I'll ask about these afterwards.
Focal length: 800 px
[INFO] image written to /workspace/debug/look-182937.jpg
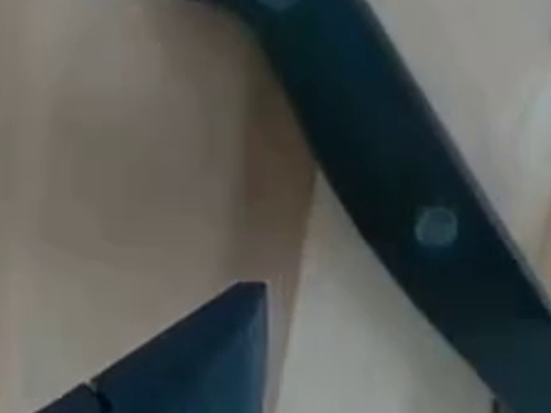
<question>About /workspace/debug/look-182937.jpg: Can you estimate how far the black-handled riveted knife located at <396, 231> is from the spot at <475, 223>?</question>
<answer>1.1 cm.</answer>
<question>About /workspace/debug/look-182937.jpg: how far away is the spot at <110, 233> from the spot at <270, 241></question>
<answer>2.4 cm.</answer>
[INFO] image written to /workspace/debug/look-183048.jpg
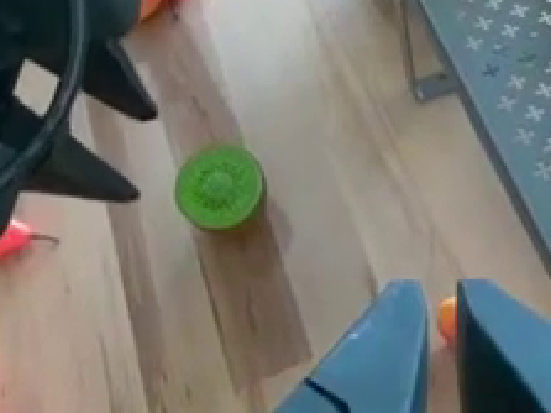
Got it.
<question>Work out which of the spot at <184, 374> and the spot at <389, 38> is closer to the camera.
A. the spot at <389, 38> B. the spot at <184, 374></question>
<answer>B</answer>
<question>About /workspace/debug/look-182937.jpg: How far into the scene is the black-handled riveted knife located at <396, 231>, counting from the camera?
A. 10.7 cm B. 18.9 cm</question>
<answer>A</answer>
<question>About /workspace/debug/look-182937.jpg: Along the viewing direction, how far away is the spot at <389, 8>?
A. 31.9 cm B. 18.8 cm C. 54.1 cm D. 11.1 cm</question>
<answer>D</answer>
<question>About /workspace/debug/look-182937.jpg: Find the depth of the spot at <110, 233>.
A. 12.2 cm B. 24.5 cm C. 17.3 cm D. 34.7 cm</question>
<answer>A</answer>
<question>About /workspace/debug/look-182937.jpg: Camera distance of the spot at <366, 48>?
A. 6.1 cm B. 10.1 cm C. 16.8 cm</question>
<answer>B</answer>
